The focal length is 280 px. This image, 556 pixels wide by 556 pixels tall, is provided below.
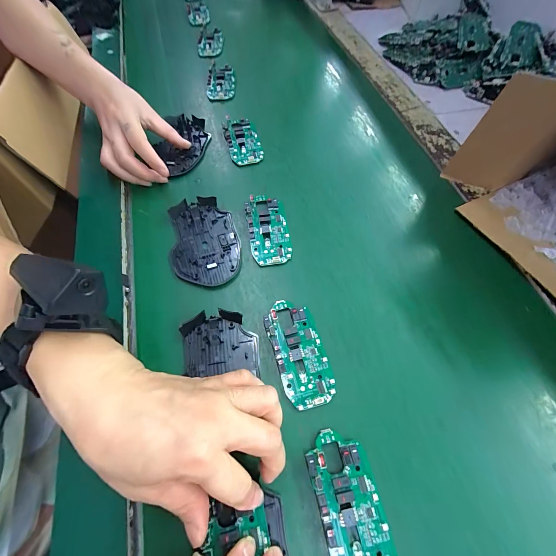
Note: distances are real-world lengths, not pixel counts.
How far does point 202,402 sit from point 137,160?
11.23 inches

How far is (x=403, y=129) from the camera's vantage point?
406mm

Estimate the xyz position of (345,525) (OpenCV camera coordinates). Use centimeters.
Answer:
(4.7, 17.5, 19.4)

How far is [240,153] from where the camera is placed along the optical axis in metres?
0.374

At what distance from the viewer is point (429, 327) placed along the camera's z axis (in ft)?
0.898

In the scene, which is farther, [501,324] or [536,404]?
[501,324]

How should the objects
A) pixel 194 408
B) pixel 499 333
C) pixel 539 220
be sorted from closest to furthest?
pixel 194 408, pixel 499 333, pixel 539 220

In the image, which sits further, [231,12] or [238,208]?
[231,12]

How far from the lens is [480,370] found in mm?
251

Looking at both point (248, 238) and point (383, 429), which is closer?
point (383, 429)

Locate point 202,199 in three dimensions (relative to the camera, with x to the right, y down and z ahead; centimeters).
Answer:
(-9.1, -9.4, 33.2)

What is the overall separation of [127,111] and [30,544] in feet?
1.398

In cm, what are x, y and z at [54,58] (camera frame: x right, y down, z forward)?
(-26.2, -25.6, 32.1)

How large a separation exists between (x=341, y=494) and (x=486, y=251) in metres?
0.279

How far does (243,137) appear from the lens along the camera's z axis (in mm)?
386

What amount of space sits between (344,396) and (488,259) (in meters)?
0.216

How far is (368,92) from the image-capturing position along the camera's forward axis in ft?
1.465

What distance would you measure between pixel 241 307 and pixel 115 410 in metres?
0.143

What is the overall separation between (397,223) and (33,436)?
1.492ft

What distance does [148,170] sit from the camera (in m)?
0.327

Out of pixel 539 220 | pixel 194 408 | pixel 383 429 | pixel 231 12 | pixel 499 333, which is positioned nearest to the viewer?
pixel 194 408

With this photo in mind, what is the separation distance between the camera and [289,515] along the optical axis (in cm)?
20.2

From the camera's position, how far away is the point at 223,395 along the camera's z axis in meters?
0.182
